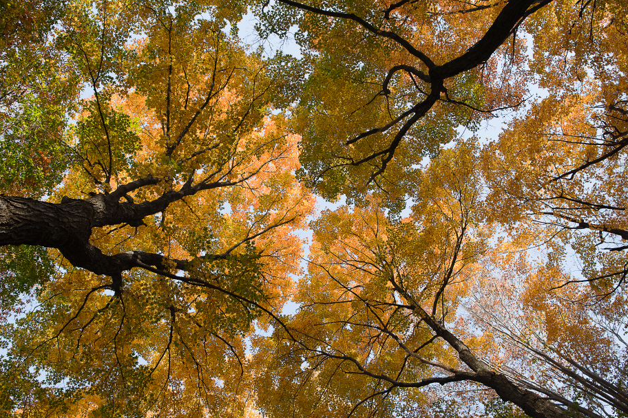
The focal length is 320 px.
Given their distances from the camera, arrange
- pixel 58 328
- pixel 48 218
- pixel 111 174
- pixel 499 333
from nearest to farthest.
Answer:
pixel 48 218 → pixel 111 174 → pixel 58 328 → pixel 499 333

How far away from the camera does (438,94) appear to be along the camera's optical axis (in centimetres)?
432

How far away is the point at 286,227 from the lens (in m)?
10.1

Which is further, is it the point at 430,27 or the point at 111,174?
the point at 430,27

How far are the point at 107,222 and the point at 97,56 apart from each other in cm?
306

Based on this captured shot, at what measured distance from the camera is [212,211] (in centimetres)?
730

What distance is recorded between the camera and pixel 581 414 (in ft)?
19.2

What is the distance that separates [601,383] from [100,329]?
954cm

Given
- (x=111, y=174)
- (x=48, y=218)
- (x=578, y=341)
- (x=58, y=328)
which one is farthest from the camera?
(x=578, y=341)

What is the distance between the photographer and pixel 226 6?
5.83 metres

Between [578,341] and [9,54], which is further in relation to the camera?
[578,341]

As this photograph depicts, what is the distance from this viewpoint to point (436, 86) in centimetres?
427

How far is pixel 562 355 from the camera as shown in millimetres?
7094

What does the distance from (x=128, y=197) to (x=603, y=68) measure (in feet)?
32.4

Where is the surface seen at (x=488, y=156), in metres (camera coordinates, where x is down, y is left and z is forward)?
(-1.37, -4.57, 8.45)

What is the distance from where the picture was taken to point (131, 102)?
9464 millimetres

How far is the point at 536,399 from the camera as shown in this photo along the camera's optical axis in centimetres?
447

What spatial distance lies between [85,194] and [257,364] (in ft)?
20.4

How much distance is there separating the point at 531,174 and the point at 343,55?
4.90 metres

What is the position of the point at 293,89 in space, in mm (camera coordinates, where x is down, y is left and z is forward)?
(-2484, 429, 6670)

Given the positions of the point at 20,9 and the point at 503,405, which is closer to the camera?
the point at 20,9

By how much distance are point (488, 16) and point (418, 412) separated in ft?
34.1

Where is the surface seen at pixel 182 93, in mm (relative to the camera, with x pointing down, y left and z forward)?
(-2214, 2541, 6118)
